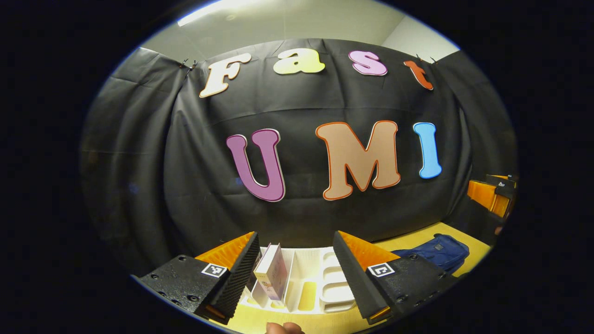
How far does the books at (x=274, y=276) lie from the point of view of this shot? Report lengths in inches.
Looks like 9.9in.
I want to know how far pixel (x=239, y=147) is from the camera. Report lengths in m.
0.588m or so.
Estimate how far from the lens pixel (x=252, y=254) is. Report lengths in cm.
Maybe 10.5cm.
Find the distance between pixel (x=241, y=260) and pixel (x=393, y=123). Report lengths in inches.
It comes to 25.6in.
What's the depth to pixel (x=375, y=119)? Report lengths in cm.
About 48.8cm from the camera.
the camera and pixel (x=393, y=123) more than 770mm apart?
No
